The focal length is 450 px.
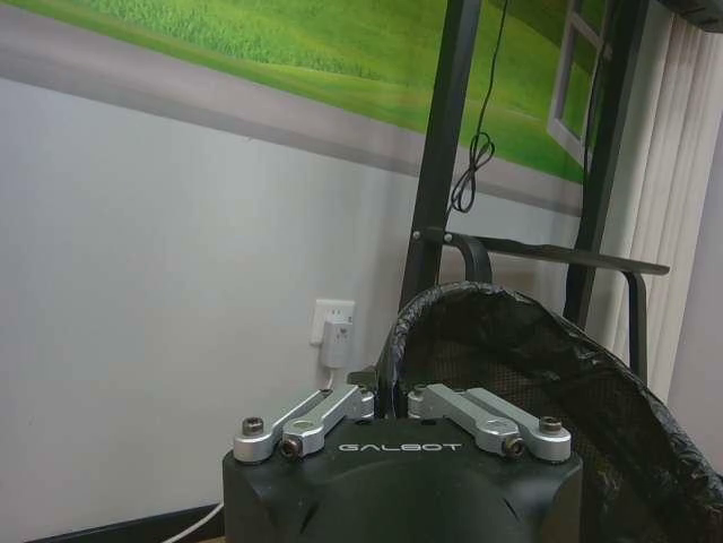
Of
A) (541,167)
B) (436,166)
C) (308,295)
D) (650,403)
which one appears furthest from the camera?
(541,167)

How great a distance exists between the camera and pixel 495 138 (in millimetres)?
987

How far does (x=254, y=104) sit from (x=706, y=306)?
4.336ft

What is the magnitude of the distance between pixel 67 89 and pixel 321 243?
0.43 m

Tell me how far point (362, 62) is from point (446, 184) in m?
0.27

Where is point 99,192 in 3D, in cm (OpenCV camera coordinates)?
(-36.6, -11.5, 60.9)

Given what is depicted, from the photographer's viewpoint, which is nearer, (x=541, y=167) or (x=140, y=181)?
(x=140, y=181)

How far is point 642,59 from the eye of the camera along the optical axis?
1.06 meters

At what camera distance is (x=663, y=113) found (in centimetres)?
107.4

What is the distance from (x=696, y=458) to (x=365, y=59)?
0.75 m

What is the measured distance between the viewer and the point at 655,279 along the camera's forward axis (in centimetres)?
116.6

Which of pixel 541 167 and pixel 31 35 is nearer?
pixel 31 35

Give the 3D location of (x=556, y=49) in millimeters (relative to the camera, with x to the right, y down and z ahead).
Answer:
(452, -536, 1043)

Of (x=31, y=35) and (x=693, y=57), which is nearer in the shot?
(x=31, y=35)

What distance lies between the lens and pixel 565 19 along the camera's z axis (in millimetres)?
1043

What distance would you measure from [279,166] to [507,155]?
1.810ft

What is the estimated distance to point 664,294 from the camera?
3.937ft

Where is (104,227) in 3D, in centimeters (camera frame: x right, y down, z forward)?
(-36.5, -6.8, 61.9)

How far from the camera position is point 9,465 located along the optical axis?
1.986ft

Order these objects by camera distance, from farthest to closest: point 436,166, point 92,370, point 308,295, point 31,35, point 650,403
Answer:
1. point 308,295
2. point 436,166
3. point 92,370
4. point 31,35
5. point 650,403

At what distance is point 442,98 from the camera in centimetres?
73.2

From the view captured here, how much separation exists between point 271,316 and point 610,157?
84.0 centimetres

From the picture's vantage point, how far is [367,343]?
35.10 inches
